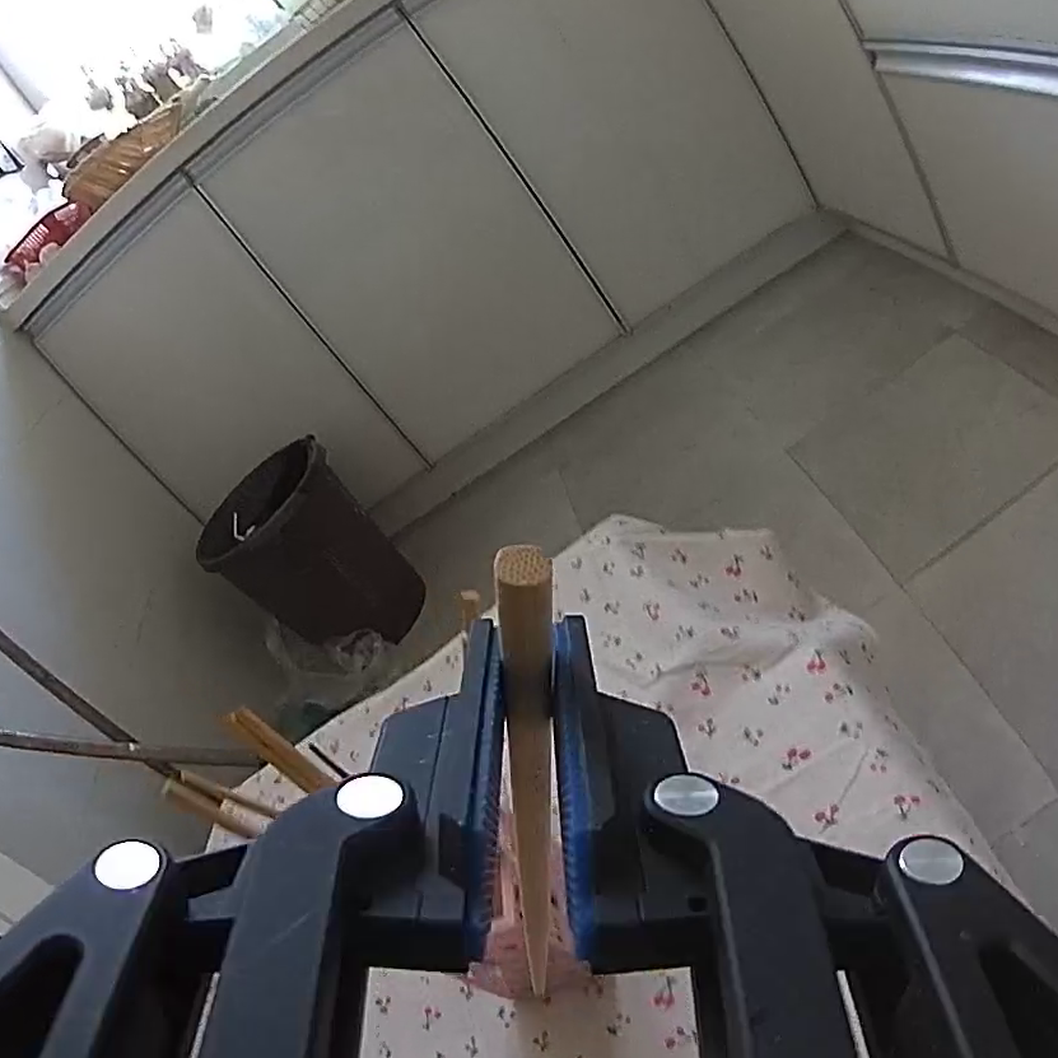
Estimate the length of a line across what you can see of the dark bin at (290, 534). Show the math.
Physical size ≈ 21.4 cm
Edges: (260, 604), (372, 519)
Apparent size = √((372 - 260)² + (604 - 519)²) = 141 px
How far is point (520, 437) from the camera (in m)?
1.386
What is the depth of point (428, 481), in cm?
139.1
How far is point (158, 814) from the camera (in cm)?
83.8
